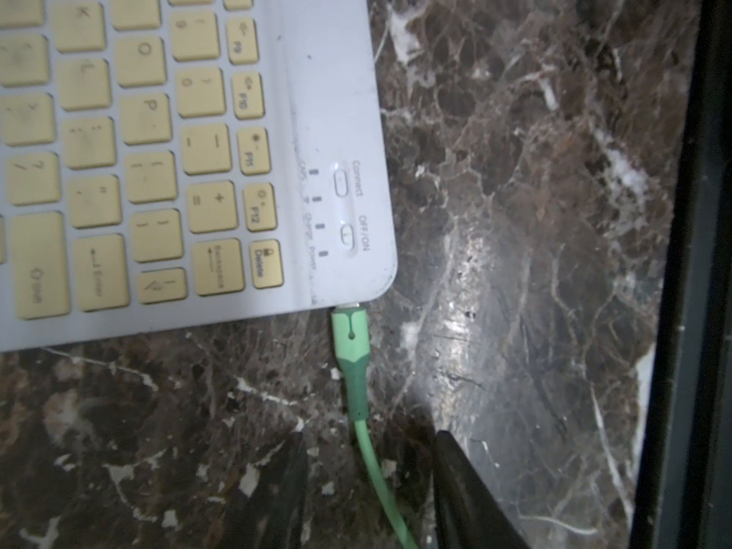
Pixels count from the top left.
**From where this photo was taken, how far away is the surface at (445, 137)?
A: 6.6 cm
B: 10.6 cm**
B

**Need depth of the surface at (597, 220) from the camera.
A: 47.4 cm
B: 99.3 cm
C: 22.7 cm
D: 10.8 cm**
D

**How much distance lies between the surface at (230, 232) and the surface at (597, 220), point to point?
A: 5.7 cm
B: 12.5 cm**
B

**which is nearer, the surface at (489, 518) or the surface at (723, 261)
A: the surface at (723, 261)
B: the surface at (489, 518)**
B

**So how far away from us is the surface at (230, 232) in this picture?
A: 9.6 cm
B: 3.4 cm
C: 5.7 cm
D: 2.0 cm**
A

